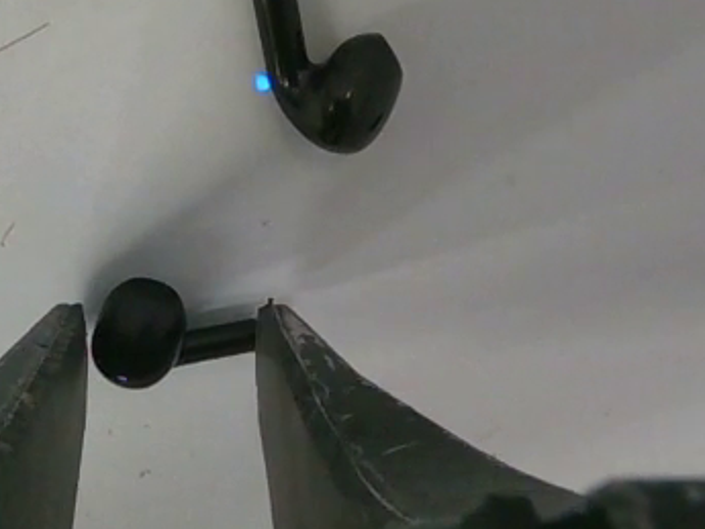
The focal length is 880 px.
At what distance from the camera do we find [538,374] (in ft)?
0.623

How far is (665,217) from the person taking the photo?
176 millimetres

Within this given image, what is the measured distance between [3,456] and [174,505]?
10.8cm

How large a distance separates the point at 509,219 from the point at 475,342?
28 mm

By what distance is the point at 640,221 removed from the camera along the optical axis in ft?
0.571

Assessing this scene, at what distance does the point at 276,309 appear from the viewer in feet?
0.478

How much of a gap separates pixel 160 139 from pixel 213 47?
0.66 inches

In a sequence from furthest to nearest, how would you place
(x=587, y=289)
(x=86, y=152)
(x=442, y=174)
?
(x=587, y=289), (x=442, y=174), (x=86, y=152)

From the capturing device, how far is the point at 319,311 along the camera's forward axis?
6.44 inches

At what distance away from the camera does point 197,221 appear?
5.70 inches

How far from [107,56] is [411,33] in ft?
0.154

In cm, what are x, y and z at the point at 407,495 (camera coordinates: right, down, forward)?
(0.4, 1.8, 7.2)

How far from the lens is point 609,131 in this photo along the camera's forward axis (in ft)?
0.527

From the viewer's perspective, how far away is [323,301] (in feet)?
0.534

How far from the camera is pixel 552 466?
8.20 inches

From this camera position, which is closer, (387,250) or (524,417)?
(387,250)

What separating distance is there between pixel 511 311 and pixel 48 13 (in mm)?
104

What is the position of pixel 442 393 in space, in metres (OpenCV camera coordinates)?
(0.017, 0.026, 0.185)

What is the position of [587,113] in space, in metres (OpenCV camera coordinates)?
(0.038, -0.026, 0.157)

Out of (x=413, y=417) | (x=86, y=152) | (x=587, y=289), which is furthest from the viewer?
(x=587, y=289)

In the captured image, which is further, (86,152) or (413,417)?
(86,152)

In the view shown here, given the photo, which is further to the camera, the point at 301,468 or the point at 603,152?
the point at 603,152

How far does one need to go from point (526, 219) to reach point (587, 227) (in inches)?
0.50
